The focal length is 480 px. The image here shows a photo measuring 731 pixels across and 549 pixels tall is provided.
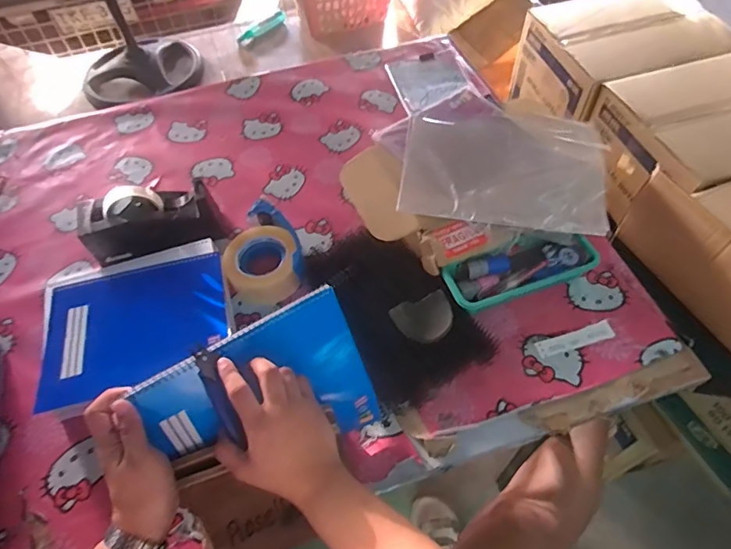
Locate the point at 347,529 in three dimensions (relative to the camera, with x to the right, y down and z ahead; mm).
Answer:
(-15, 225, 427)

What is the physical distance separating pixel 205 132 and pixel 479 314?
2.182 ft

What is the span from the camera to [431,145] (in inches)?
30.93

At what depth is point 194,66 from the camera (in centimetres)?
161.8

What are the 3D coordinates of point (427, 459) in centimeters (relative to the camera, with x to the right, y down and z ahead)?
(7.7, 22.8, 59.8)

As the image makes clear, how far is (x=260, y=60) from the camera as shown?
1.708 m

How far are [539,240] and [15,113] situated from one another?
1.630m

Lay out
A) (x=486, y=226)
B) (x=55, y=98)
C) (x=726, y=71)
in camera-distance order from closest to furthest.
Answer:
(x=486, y=226)
(x=726, y=71)
(x=55, y=98)

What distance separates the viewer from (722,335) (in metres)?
0.718

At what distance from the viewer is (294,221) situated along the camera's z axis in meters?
0.827

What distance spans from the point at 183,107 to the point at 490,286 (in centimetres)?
74.8

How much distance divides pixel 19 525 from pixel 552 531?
68.3cm

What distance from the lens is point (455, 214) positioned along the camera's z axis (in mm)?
712

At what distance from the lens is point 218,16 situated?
75.13 inches

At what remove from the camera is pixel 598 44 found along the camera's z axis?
1.113 meters

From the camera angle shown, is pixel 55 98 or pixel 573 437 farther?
pixel 55 98

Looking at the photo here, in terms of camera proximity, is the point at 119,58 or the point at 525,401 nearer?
the point at 525,401

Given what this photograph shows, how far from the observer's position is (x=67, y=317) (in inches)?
26.77

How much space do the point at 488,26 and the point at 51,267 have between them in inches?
58.66

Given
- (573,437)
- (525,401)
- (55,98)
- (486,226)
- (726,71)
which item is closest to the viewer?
(525,401)

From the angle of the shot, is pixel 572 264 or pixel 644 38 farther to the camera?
pixel 644 38

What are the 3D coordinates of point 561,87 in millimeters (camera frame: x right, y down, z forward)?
(476, -453, 1174)

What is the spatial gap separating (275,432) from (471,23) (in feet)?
5.276
